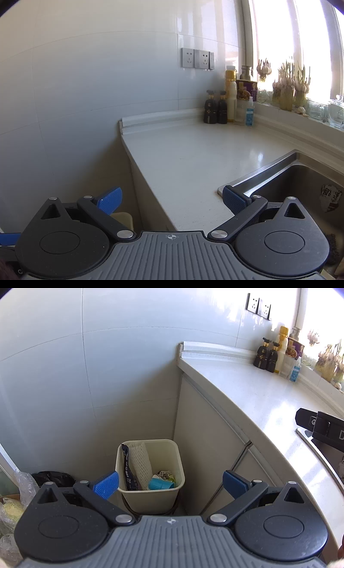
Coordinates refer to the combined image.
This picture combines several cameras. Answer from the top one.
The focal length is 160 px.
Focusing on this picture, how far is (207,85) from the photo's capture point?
27.45 inches

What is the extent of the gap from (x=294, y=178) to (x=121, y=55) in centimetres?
72.2

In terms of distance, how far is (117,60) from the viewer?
50.0cm

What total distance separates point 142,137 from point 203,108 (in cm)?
34.0

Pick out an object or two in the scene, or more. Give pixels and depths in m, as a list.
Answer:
- yellow cap (231, 74): 0.648 m
- blue label (249, 112): 0.634 m
- steel sink (301, 172): 0.381 m
- white countertop (188, 163): 0.376 m

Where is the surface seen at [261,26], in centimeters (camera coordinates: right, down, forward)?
(47.4, -65.6, 57.6)

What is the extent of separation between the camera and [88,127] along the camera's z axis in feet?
1.776

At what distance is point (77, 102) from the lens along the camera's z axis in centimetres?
49.2

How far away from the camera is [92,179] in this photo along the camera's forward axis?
2.019ft

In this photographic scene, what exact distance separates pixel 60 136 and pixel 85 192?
0.269 metres

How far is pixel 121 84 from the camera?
54.1 centimetres

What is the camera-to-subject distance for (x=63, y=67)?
1.373 feet

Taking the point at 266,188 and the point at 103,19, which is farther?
the point at 103,19

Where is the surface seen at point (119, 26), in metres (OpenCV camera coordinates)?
(-0.195, -0.455, 0.445)

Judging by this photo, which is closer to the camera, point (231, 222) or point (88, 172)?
point (231, 222)

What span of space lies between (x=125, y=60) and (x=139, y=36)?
11.4 cm

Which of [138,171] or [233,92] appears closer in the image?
[138,171]

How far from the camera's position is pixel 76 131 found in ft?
1.728
